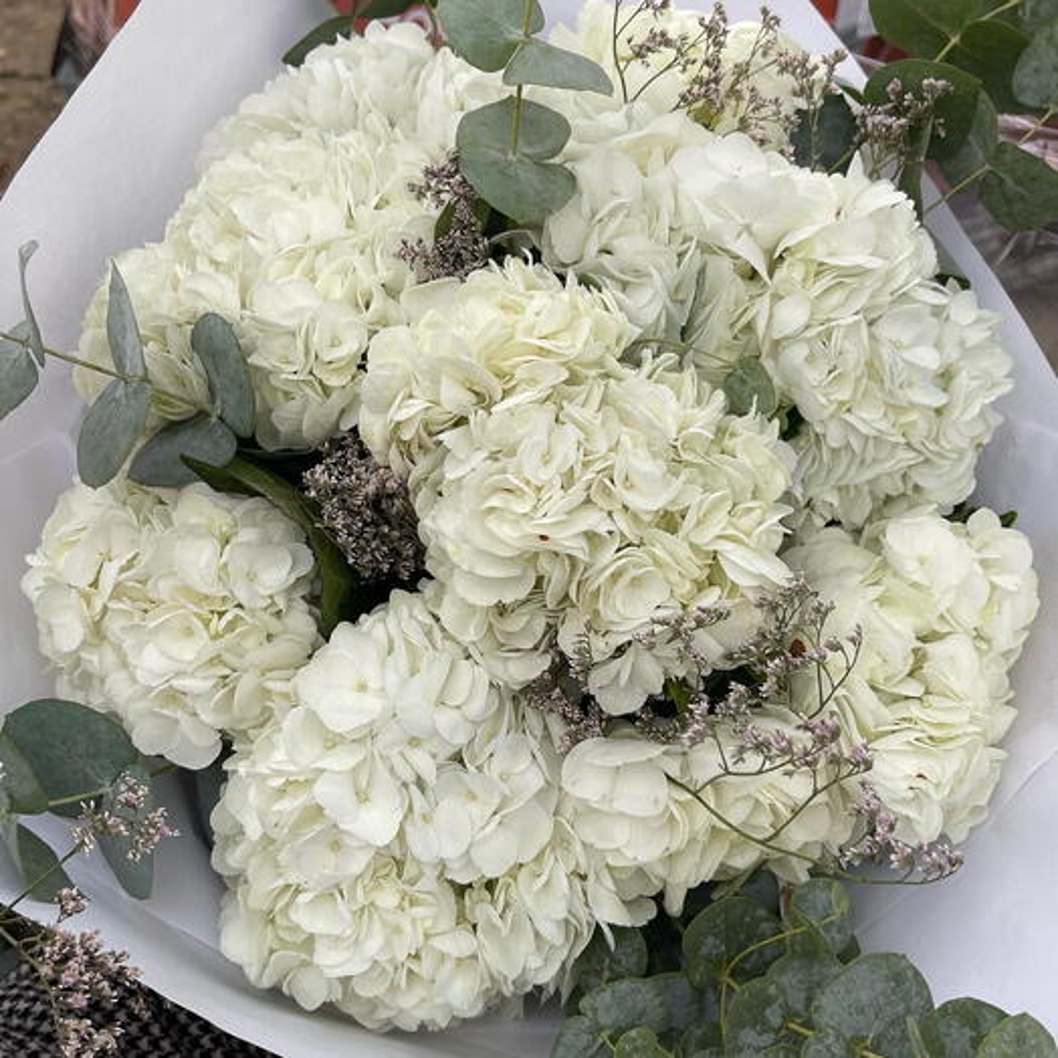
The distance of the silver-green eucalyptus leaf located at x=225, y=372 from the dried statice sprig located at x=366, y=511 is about 9.0 centimetres.
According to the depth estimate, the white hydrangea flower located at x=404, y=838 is 107.2 centimetres from the camera.
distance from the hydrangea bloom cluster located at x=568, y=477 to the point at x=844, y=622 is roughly 16.2 centimetres
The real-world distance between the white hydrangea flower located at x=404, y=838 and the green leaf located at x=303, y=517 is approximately 15.7 centimetres.
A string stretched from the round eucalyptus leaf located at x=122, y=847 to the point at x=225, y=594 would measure 13.3 centimetres.
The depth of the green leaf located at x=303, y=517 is 112.6 centimetres.
